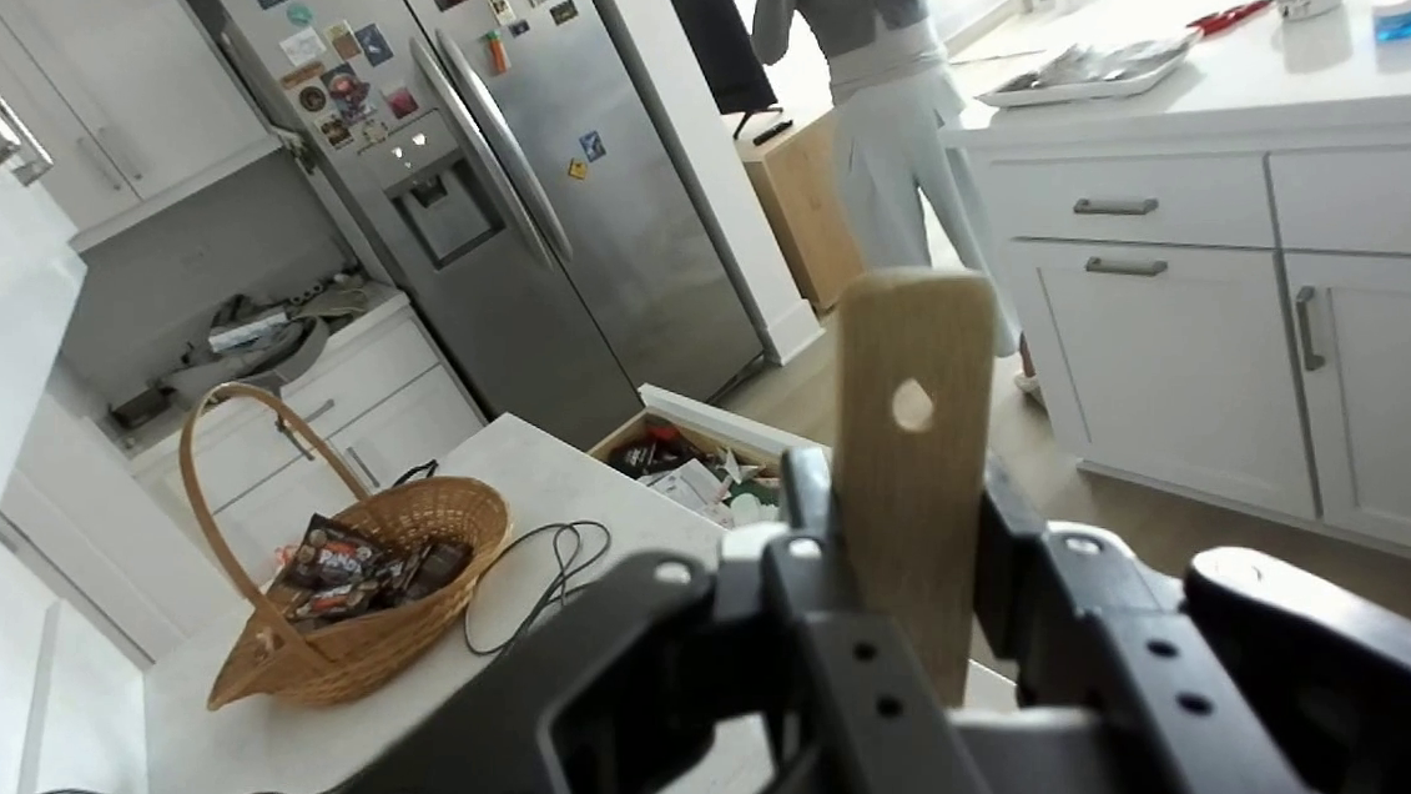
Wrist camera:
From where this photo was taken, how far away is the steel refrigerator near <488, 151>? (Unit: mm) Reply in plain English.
The estimated depth of the steel refrigerator near <488, 151> from the camera is 2496 millimetres.
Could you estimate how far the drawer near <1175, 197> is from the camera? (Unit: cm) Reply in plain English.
From the viewpoint of this photo, the drawer near <1175, 197> is 146.5 centimetres away.
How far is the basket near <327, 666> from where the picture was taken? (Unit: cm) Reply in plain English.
Relative to the camera, the basket near <327, 666> sits at a depth of 94.7 centimetres.
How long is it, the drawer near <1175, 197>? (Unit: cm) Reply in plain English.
A ruler laid along the drawer near <1175, 197> would read about 51.7 centimetres.
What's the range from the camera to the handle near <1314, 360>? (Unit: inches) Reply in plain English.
Looking through the camera, the handle near <1314, 360> is about 57.2 inches away.
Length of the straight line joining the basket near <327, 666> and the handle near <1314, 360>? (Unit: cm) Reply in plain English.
As the crow flies, the basket near <327, 666> to the handle near <1314, 360> is 148.0 centimetres.
